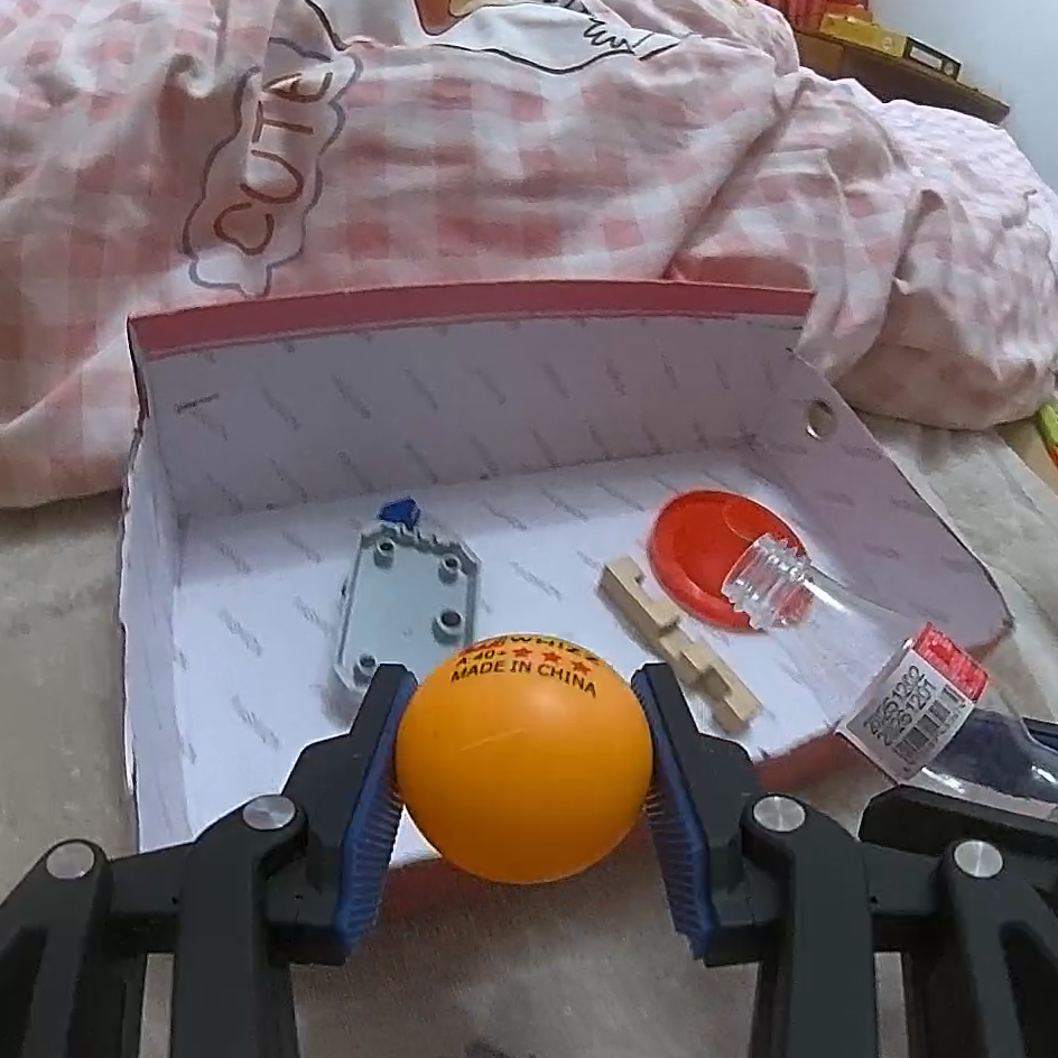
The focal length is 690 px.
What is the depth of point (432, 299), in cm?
22.2
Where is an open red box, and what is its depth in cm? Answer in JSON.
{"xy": [460, 312], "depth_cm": 23.0}
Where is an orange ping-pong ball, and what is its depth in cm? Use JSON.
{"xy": [523, 767], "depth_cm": 8.5}
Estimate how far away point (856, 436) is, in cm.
27.2
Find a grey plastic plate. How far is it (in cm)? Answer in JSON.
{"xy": [408, 610], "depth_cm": 22.4}
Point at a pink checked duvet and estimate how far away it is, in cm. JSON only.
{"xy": [168, 145], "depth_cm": 23.4}
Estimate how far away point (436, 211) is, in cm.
26.7
